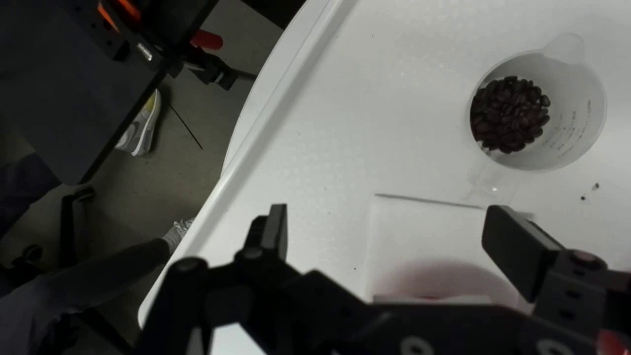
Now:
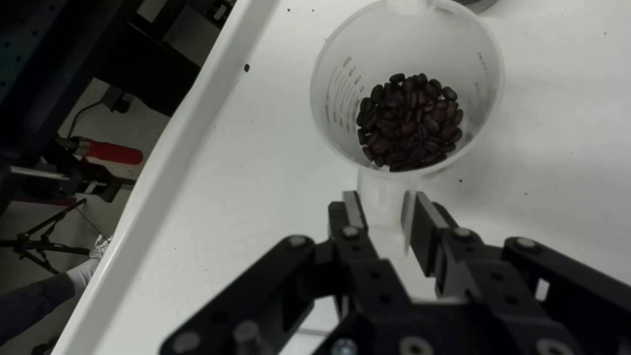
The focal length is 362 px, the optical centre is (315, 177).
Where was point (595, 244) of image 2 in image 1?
[611, 156]
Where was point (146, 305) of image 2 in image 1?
[272, 173]
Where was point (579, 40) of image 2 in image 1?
out of view
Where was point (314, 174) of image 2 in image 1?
[422, 88]
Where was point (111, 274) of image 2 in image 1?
[249, 149]
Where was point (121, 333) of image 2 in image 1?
[251, 191]
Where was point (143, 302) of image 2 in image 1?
[270, 171]
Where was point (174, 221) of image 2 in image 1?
[297, 112]
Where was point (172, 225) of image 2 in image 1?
[295, 115]
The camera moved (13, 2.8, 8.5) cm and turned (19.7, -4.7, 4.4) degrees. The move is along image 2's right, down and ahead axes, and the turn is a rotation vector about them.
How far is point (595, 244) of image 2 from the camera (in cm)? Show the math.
Match in image 1: (611, 156)
Lens distortion: small
Without the rotation = (611, 156) rotated by (-19.7, 4.7, -4.4) degrees = (677, 260)
Disparity in x = 677 - 595 = 82 px
Pixels from centre = 677 - 315 = 362 px
Depth = (focal length * move right - pixels from centre * move ahead) / disparity = (362 * 13 - 362 * 8.5) / 82 = (4706 - 3077) / 82 = 1629 / 82 = 19.9 cm
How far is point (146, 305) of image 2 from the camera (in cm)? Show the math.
Match in image 1: (272, 173)
Lens distortion: small
Without the rotation = (272, 173) rotated by (-19.7, 4.7, -4.4) degrees = (305, 304)
Disparity in x = 305 - 146 = 159 px
Pixels from centre = 305 - 315 = -10 px
Depth = (focal length * move right - pixels from centre * move ahead) / disparity = (362 * 13 - (-10) * 8.5) / 159 = (4706 - (-85)) / 159 = 4791 / 159 = 30.1 cm
